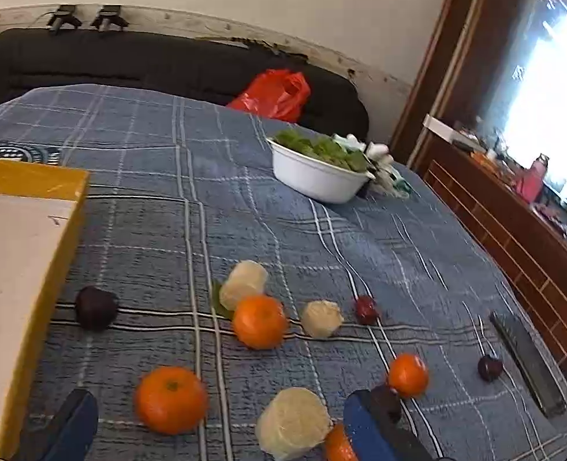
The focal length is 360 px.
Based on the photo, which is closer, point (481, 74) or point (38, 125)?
point (38, 125)

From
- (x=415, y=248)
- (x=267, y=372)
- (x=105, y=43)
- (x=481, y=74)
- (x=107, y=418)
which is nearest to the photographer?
(x=107, y=418)

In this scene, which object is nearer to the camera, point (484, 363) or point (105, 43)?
point (484, 363)

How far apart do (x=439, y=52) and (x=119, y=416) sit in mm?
1939

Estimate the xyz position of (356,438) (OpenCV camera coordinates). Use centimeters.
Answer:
(2.5, 6.1, 9.3)

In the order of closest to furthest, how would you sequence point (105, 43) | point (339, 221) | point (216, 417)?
point (216, 417)
point (339, 221)
point (105, 43)

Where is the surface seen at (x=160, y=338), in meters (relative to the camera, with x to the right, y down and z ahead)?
(-0.079, 0.069, 0.212)

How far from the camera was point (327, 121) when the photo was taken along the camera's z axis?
64.05 inches

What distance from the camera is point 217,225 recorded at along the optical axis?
13.18 inches

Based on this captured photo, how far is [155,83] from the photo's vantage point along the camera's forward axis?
136.1 cm

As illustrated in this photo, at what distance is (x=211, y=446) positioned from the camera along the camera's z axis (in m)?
0.163

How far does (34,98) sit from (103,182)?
1.167ft

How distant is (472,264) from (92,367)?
52.4cm

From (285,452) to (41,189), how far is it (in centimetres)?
30.0

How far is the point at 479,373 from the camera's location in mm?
304

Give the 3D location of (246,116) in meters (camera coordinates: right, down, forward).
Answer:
(-0.070, -0.240, 0.715)

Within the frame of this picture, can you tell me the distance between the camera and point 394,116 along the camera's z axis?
198.4 centimetres

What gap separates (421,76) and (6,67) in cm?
193.7

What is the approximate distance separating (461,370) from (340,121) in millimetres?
1499

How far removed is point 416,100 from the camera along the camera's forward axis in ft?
5.485

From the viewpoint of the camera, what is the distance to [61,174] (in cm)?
27.4

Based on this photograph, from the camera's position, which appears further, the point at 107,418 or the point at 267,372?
the point at 267,372

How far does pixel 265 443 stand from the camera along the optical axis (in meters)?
0.165
